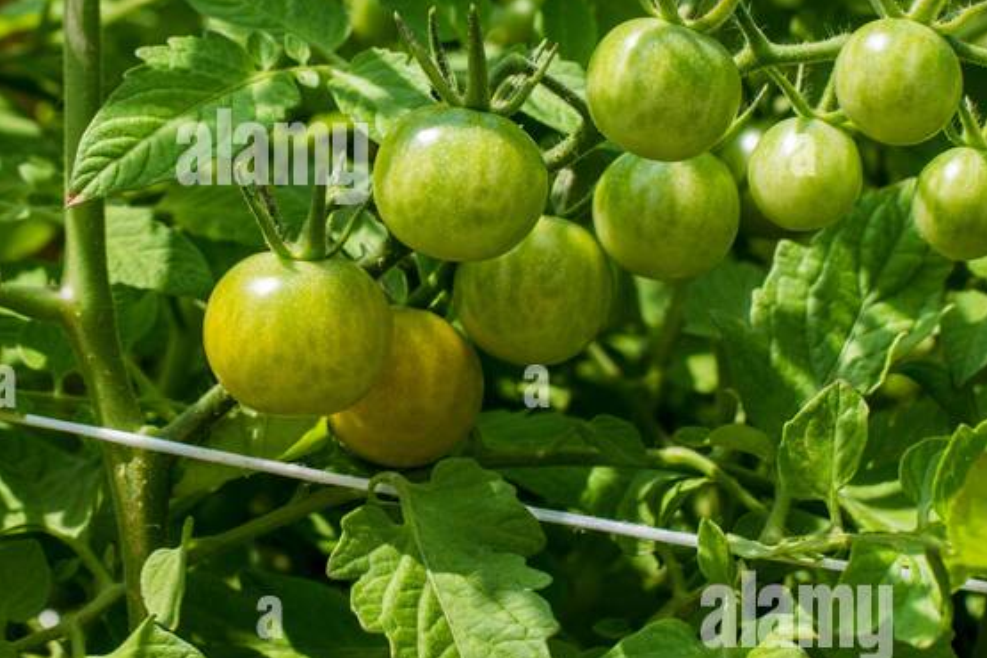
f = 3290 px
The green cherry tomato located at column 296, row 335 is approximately 3 centimeters in width.
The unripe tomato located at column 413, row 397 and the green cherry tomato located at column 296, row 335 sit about 3 centimeters from each other.
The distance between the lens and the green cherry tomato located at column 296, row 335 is 52 centimeters.
